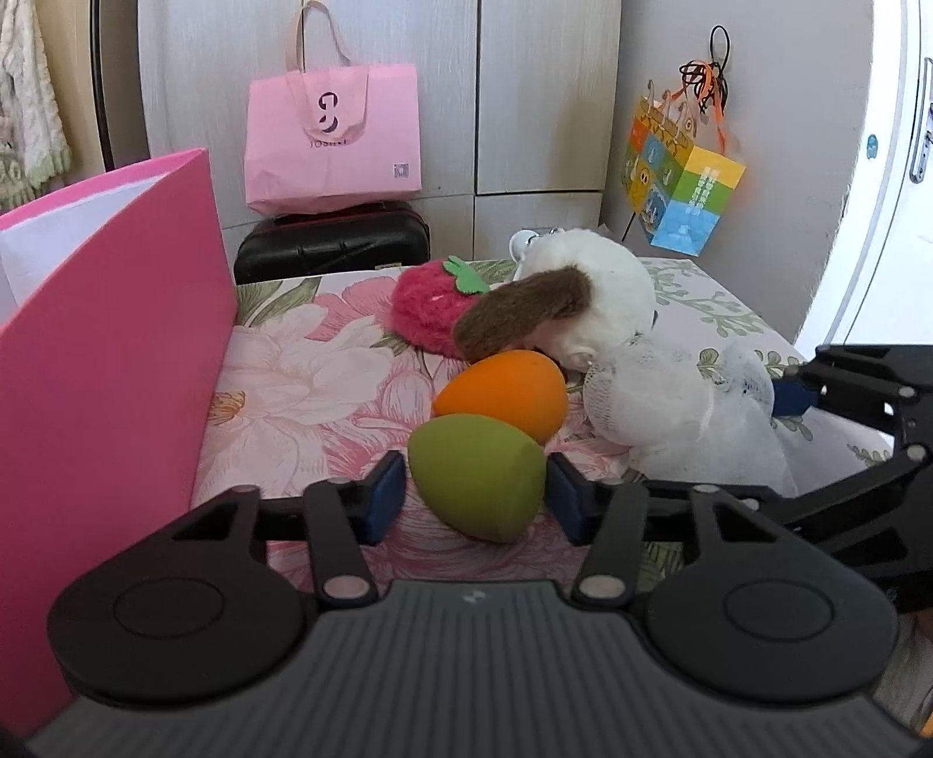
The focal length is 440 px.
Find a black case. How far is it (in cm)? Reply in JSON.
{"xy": [364, 238], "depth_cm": 68.9}
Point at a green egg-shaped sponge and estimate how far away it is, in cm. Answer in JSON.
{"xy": [477, 469], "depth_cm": 12.8}
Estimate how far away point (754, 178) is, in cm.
53.4
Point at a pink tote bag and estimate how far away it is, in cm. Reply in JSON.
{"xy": [332, 137], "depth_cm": 64.5}
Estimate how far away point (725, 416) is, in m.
0.14
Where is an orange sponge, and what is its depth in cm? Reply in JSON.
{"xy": [519, 388], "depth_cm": 15.8}
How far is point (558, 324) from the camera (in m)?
0.18
